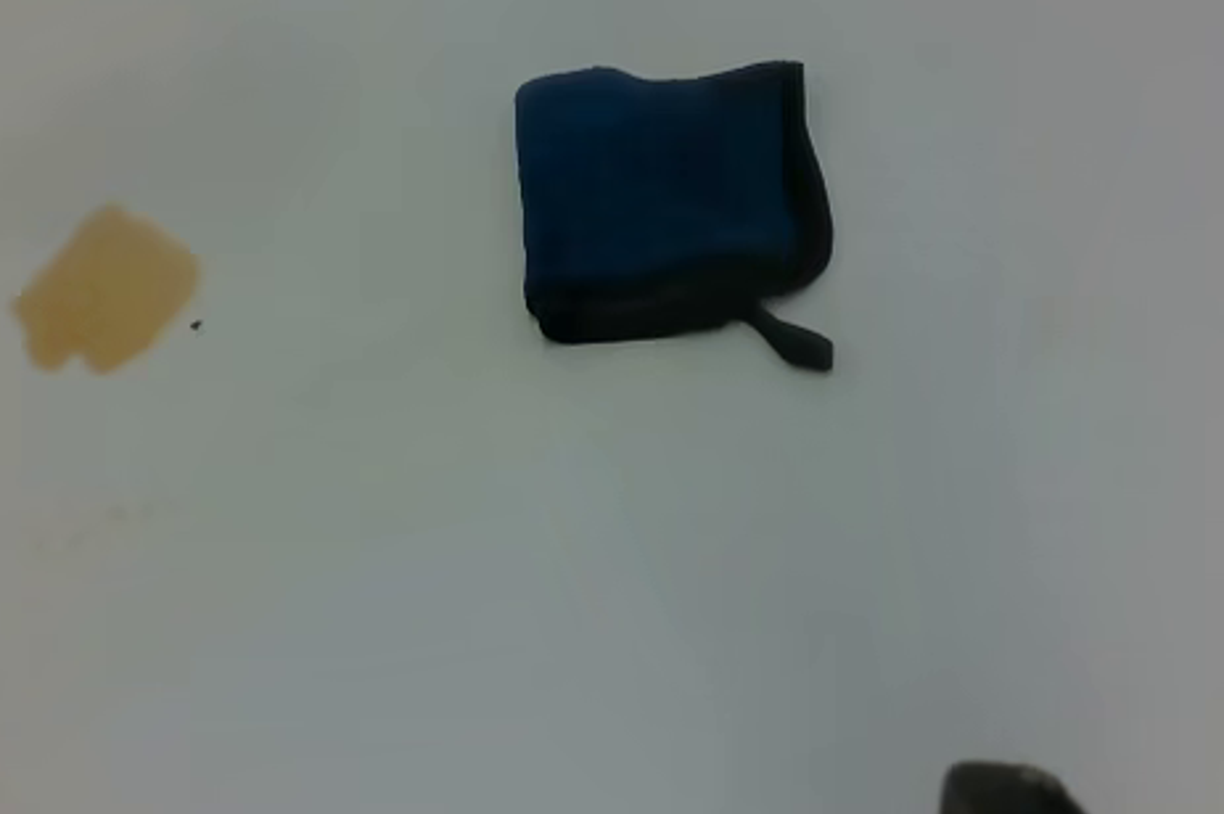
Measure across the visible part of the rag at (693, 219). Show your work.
Physical size ≈ 11.1 cm
Edges: (522, 225), (831, 215)
Size in the image = √((831 − 522)² + (225 − 215)²) = 309 px
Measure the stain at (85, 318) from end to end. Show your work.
Physical size ≈ 7.1 cm
Edges: (38, 366), (171, 233)
Size in the image = √((171 − 38)² + (366 − 233)²) = 188 px
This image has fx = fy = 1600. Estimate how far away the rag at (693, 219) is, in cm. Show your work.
Distance = focal length × physical size / size in the image = 1600 × 11.1 / 309 = 57.5 cm
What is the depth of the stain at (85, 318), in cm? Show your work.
Distance = focal length × physical size / size in the image = 1600 × 7.1 / 188 = 60.4 cm
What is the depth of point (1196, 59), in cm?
60.0
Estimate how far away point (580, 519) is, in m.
0.530
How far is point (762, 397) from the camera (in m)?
0.546
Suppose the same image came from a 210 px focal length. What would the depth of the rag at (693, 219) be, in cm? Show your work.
Distance = focal length × physical size / size in the image = 210 × 11.1 / 309 = 7.5 cm
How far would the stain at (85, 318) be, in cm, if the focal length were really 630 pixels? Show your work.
Distance = focal length × physical size / size in the image = 630 × 7.1 / 188 = 23.8 cm
